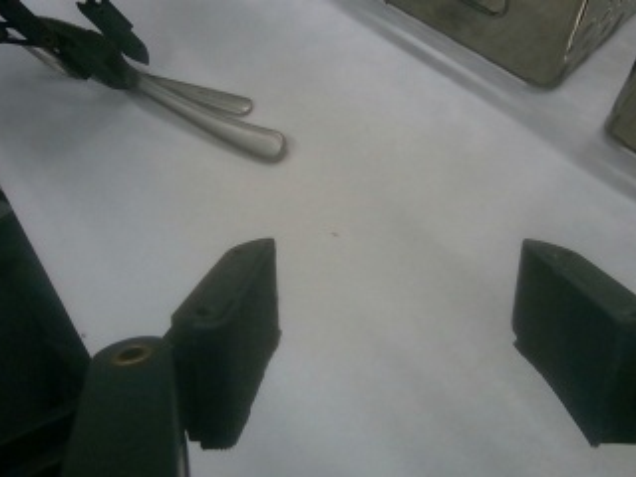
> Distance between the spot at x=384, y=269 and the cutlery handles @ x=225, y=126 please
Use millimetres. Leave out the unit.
134
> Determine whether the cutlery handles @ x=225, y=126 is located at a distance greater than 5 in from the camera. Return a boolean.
True
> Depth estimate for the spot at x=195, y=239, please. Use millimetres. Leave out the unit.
236
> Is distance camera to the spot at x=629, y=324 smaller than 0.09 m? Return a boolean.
True
